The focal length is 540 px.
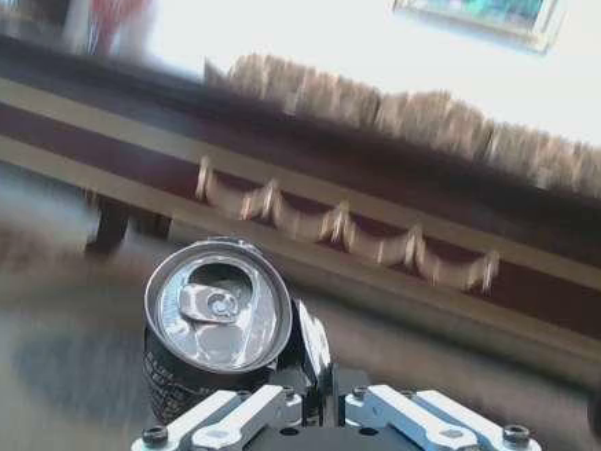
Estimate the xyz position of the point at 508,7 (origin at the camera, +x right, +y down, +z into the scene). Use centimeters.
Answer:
(97.1, -101.9, 257.9)

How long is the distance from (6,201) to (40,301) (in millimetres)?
913

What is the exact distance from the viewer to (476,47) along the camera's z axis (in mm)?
2612

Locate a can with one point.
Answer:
(211, 325)

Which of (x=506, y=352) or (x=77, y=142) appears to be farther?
(x=506, y=352)

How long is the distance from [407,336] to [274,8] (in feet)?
6.06

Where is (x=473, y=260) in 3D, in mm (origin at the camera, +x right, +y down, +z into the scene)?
(231, 47, 718)

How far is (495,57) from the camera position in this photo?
2596 millimetres

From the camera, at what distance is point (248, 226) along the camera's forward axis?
31.00 inches

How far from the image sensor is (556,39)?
2.54 m

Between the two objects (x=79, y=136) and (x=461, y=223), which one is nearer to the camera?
(x=461, y=223)

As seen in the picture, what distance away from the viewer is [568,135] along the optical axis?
8.323 feet

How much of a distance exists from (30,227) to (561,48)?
2376mm

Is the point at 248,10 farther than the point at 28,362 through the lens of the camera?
Yes

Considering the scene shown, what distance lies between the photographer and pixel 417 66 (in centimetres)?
266.6

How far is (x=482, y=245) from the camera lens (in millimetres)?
713

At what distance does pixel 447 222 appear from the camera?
2.363 feet

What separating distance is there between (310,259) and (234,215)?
0.423 feet
